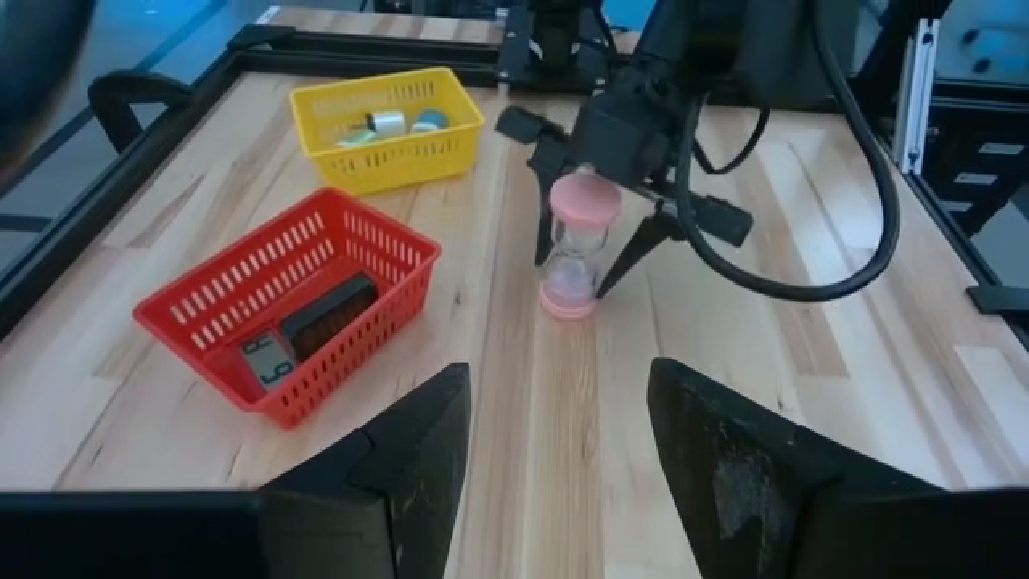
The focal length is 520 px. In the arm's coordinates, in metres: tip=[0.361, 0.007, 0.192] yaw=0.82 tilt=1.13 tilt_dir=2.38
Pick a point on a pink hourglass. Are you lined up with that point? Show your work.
Pink hourglass: at (584, 193)
Where the gripper would land if it went straight down: below the picture
Offset right in the picture ≈ 0.034 m
Offset up in the picture ≈ 0.215 m
Picture right, in the arm's axes = (cos(yaw), sin(yaw)) = (cos(0.82), sin(0.82)) = (0.682, 0.731)
Picture up, in the arm's axes = (-sin(yaw), cos(yaw)) = (-0.731, 0.682)
Move = offset right × picture right + offset up × picture up = 0.034 × (0.682, 0.731) + 0.215 × (-0.731, 0.682) = (-0.134, 0.171) m
Target = tip + move = (0.361, 0.007) + (-0.134, 0.171) = (0.227, 0.178) m
Distance to move = √((-0.134)² + 0.171²) = 0.217 m
Lined up (within 0.02 m)? 0.217 ≥ 0.02, so no
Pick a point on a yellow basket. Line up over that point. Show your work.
Yellow basket: at (409, 160)
Where the gripper would land if it went straight down: below the picture
Offset right in the picture ≈ -0.101 m
Offset up in the picture ≈ 0.334 m
Picture right, in the arm's axes = (cos(yaw), sin(yaw)) = (cos(0.82), sin(0.82)) = (0.682, 0.731)
Picture up, in the arm's axes = (-sin(yaw), cos(yaw)) = (-0.731, 0.682)
Move = offset right × picture right + offset up × picture up = -0.101 × (0.682, 0.731) + 0.334 × (-0.731, 0.682) = (-0.313, 0.154) m
Target = tip + move = (0.361, 0.007) + (-0.313, 0.154) = (0.048, 0.161) m
Distance to move = √((-0.313)² + 0.154²) = 0.349 m
Already lined up (within 0.02 m)? 0.349 ≥ 0.02, so no
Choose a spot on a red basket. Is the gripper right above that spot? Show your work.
Red basket: at (330, 240)
Where the gripper would land if it went straight down: below the picture
Offset right in the picture ≈ -0.150 m
Offset up in the picture ≈ 0.244 m
Picture right, in the arm's axes = (cos(yaw), sin(yaw)) = (cos(0.82), sin(0.82)) = (0.682, 0.731)
Picture up, in the arm's axes = (-sin(yaw), cos(yaw)) = (-0.731, 0.682)
Move = offset right × picture right + offset up × picture up = -0.150 × (0.682, 0.731) + 0.244 × (-0.731, 0.682) = (-0.281, 0.057) m
Target = tip + move = (0.361, 0.007) + (-0.281, 0.057) = (0.080, 0.064) m
Distance to move = √((-0.281)² + 0.057²) = 0.287 m
Lined up (within 0.02 m)? 0.287 ≥ 0.02, so no
